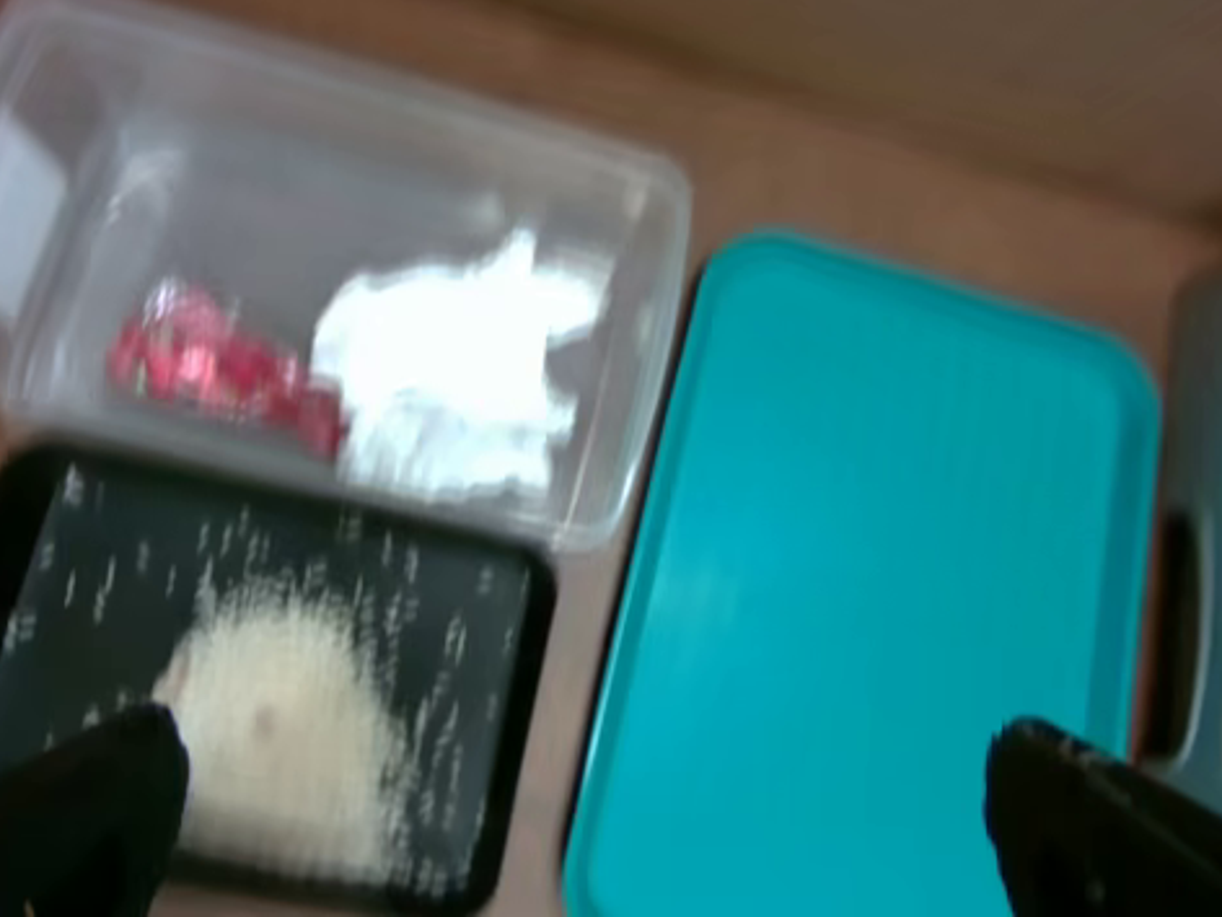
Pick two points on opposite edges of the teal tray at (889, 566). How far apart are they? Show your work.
Real span ~ 30.4 cm
Edge pixels: (632, 564), (1131, 681)
Span in the image = sqrt((1131 - 632)**2 + (681 - 564)**2) = 513 px
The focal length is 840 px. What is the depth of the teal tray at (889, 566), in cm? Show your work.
Depth = focal length * real span / span in the image = 840 * 30.4 / 513 = 49.8 cm
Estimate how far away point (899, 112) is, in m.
0.54
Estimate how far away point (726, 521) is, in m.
0.48
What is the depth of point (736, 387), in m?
0.50
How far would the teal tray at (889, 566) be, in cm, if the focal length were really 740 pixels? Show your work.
Depth = focal length * real span / span in the image = 740 * 30.4 / 513 = 43.9 cm
